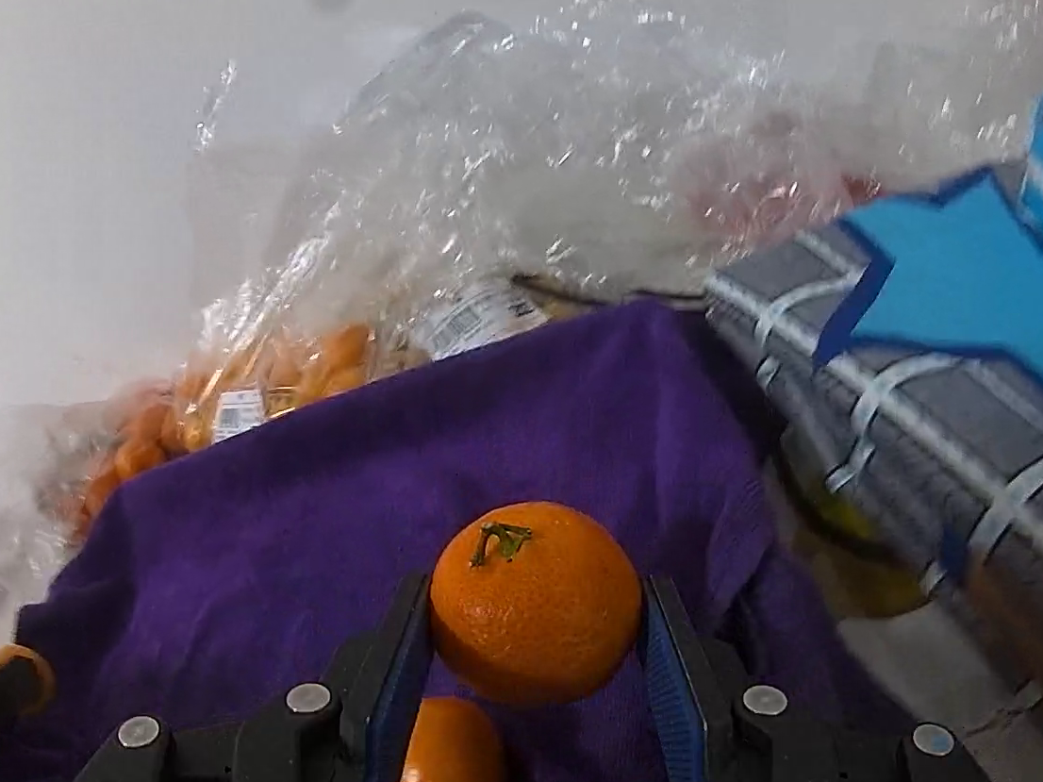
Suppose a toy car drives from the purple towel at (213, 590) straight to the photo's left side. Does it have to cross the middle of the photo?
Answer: No
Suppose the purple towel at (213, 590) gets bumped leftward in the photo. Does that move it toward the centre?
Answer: No
